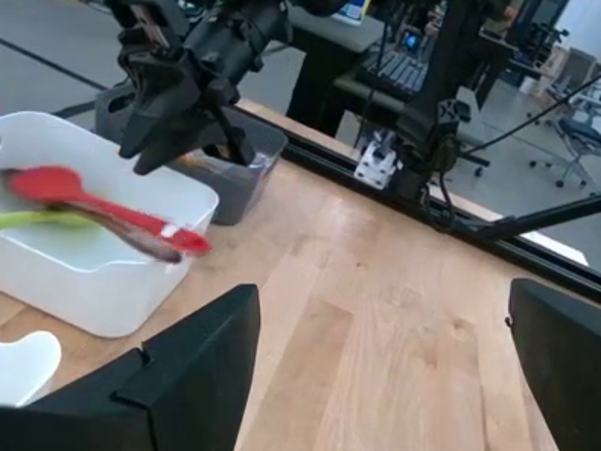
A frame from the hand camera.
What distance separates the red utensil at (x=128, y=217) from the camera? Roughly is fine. about 14 in
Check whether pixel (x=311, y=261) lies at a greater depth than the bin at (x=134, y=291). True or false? true
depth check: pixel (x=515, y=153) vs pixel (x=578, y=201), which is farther pixel (x=515, y=153)
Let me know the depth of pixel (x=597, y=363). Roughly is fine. about 3 in
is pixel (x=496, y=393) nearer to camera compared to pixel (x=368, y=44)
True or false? true
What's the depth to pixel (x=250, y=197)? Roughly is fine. about 21 in
